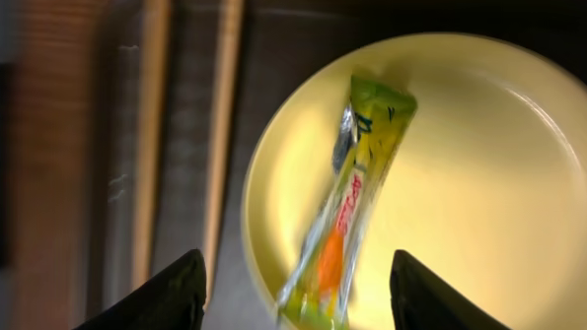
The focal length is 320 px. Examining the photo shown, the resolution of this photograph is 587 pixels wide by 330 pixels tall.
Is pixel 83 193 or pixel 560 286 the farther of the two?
pixel 83 193

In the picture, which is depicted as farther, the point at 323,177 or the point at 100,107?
the point at 100,107

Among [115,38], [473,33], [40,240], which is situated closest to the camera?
[473,33]

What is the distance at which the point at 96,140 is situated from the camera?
0.670 feet

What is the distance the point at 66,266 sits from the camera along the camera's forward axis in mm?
224

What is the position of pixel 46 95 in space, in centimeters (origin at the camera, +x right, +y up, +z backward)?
(-16.5, 4.7, -21.2)

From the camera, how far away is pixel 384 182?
173 millimetres

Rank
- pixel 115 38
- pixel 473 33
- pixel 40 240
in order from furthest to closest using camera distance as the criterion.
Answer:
pixel 40 240 > pixel 115 38 > pixel 473 33

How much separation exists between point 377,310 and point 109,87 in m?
0.212

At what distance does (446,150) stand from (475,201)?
31mm

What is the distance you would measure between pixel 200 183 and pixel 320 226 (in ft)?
0.256

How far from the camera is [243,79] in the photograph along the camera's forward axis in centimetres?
18.4

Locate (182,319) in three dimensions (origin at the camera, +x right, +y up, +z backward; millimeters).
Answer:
(-28, -38, -80)

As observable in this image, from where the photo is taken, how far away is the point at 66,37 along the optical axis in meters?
0.205

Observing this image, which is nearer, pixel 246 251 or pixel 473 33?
pixel 473 33

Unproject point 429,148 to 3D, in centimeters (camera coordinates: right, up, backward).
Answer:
(7.2, 0.9, -16.9)

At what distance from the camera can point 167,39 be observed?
0.621 feet

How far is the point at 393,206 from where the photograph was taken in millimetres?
176

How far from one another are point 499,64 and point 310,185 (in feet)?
0.364

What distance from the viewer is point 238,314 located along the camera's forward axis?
202mm

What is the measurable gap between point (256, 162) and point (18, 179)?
183mm

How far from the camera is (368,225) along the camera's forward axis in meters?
0.177

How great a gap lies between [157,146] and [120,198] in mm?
44
